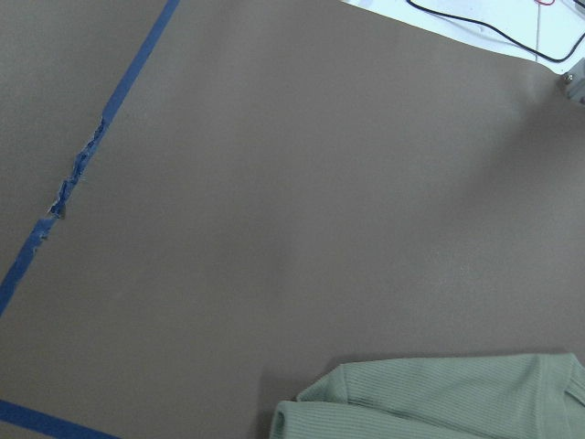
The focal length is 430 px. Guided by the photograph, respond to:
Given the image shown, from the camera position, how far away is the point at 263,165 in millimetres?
326

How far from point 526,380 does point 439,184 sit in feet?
0.507

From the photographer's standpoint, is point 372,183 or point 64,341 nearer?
point 64,341

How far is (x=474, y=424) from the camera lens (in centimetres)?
27.4

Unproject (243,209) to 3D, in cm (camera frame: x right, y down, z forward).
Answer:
(-3.6, -0.9, 31.0)

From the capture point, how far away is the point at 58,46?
34.0 centimetres

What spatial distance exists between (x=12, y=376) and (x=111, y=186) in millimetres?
133

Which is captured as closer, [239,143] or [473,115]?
[239,143]

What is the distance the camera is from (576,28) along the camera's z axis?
0.606m

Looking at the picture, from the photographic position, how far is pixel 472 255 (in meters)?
0.321

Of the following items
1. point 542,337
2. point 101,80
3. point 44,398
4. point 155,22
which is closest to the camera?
point 44,398

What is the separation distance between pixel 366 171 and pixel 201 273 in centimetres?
15.1

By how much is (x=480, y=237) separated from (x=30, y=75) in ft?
1.211

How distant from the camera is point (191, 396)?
259 millimetres

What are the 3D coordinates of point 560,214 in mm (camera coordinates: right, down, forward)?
(221, -6, 349)

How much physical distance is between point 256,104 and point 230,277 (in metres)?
0.145

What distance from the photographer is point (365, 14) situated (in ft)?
1.321

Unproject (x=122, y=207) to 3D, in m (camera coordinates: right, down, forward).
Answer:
(-0.119, -0.010, 0.298)

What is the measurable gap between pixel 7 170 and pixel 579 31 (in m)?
0.725

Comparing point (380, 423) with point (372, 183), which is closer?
point (380, 423)

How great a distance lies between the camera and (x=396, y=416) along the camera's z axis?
0.887 feet

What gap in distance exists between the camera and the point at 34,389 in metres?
0.248

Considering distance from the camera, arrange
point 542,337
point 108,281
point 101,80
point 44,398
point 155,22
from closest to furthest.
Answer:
point 44,398, point 108,281, point 542,337, point 101,80, point 155,22
